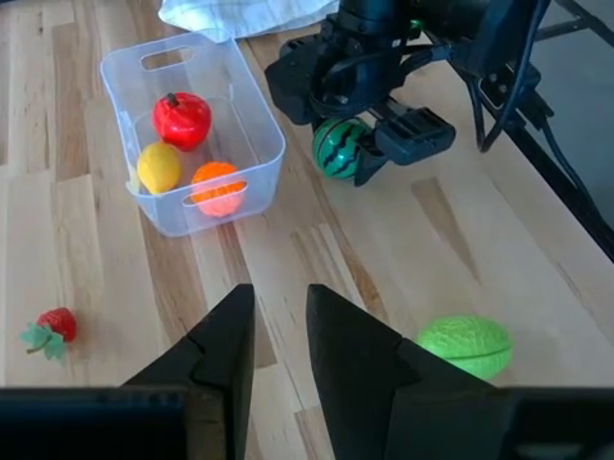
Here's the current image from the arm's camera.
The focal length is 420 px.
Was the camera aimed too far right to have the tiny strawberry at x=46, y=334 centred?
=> yes
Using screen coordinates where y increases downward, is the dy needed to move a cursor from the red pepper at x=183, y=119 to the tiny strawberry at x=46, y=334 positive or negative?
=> positive
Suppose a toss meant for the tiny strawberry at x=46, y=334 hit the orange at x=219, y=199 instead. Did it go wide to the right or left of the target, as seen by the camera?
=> right
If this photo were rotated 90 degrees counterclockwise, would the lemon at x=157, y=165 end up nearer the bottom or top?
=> bottom
